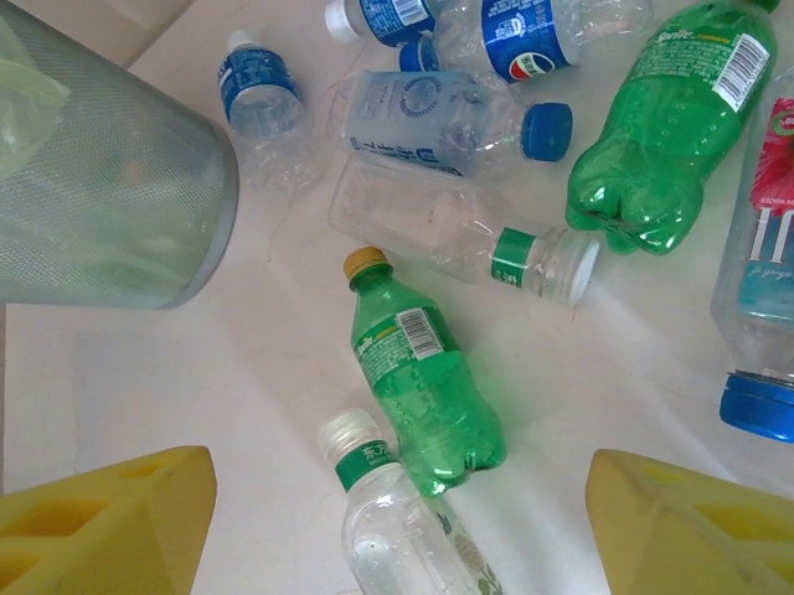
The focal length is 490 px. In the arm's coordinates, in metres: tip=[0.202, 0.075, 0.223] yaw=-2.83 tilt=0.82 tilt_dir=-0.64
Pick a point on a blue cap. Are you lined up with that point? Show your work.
Blue cap: at (757, 405)
Spot straight below the gripper: (601, 413)
Offset right in the picture ≈ 0.069 m
Offset up in the picture ≈ 0.007 m
Picture right, in the arm's axes = (cos(yaw), sin(yaw)) = (cos(-2.83), sin(-2.83)) = (-0.952, -0.307)
Picture up, in the arm's axes = (-sin(yaw), cos(yaw)) = (0.307, -0.952)
Move = offset right * picture right + offset up * picture up = 0.069 * (-0.952, -0.307) + 0.007 * (0.307, -0.952) = (-0.064, -0.028) m
Goal = tip + move = (0.202, 0.075) + (-0.064, -0.028) = (0.138, 0.047) m
Length of the move = sqrt((-0.064)^2 + (-0.028)^2) = 0.070 m
Lined up (within 0.02 m)? 0.070 >= 0.02, so no
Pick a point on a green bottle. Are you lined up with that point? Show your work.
Green bottle: at (448, 428)
Spot straight below the gripper: (601, 413)
Offset right in the picture ≈ -0.070 m
Offset up in the picture ≈ -0.008 m
Picture right, in the arm's axes = (cos(yaw), sin(yaw)) = (cos(-2.83), sin(-2.83)) = (-0.952, -0.307)
Picture up, in the arm's axes = (-sin(yaw), cos(yaw)) = (0.307, -0.952)
Move = offset right * picture right + offset up * picture up = -0.070 * (-0.952, -0.307) + (-0.008) * (0.307, -0.952) = (0.064, 0.029) m
Goal = tip + move = (0.202, 0.075) + (0.064, 0.029) = (0.266, 0.104) m
Length of the move = sqrt(0.064^2 + 0.029^2) = 0.070 m
Lined up (within 0.02 m)? 0.070 >= 0.02, so no
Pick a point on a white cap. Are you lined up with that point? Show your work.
White cap: at (338, 24)
Spot straight below the gripper: (601, 413)
Offset right in the picture ≈ -0.160 m
Offset up in the picture ≈ 0.283 m
Picture right, in the arm's axes = (cos(yaw), sin(yaw)) = (cos(-2.83), sin(-2.83)) = (-0.952, -0.307)
Picture up, in the arm's axes = (-sin(yaw), cos(yaw)) = (0.307, -0.952)
Move = offset right * picture right + offset up * picture up = -0.160 * (-0.952, -0.307) + 0.283 * (0.307, -0.952) = (0.239, -0.220) m
Goal = tip + move = (0.202, 0.075) + (0.239, -0.220) = (0.441, -0.145) m
Length of the move = sqrt(0.239^2 + (-0.220)^2) = 0.325 m
Lined up (within 0.02 m)? 0.325 >= 0.02, so no
